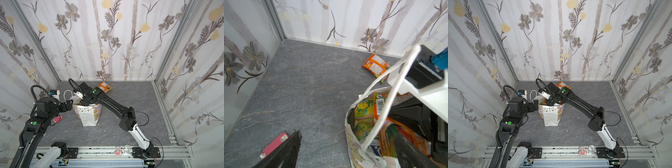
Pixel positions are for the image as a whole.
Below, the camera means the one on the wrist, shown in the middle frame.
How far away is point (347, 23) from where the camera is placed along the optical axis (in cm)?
50.0

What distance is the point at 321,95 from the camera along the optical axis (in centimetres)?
41.2

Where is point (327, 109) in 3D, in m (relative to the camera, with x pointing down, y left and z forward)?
(0.096, 0.030, 0.384)

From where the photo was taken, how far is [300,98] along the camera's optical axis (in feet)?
1.31

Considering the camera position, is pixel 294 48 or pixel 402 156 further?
pixel 294 48

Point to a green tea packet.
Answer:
(364, 116)

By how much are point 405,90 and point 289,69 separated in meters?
0.47

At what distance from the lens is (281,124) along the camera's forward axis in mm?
349

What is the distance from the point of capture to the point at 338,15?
47.9 centimetres

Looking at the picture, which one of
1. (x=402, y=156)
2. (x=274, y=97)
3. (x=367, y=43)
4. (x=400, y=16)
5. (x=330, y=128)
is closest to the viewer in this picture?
(x=402, y=156)

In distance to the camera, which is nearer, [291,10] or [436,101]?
[436,101]

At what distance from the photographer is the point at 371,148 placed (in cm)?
17.6

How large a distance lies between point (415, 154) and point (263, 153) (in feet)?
1.26

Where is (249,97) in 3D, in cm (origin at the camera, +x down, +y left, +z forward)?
(4.6, 31.8, 39.4)

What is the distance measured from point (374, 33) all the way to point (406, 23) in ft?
0.55

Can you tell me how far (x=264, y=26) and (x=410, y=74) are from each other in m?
0.60

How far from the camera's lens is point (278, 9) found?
484 mm

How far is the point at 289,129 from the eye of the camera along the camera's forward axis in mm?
343
